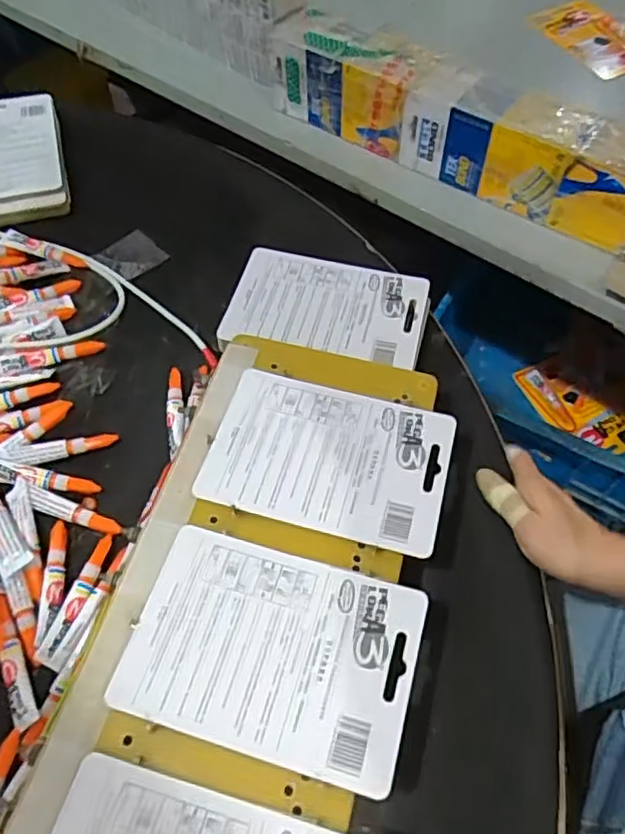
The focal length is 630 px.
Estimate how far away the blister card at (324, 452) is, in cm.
45.1
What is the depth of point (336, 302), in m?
0.557
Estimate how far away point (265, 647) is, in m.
0.372
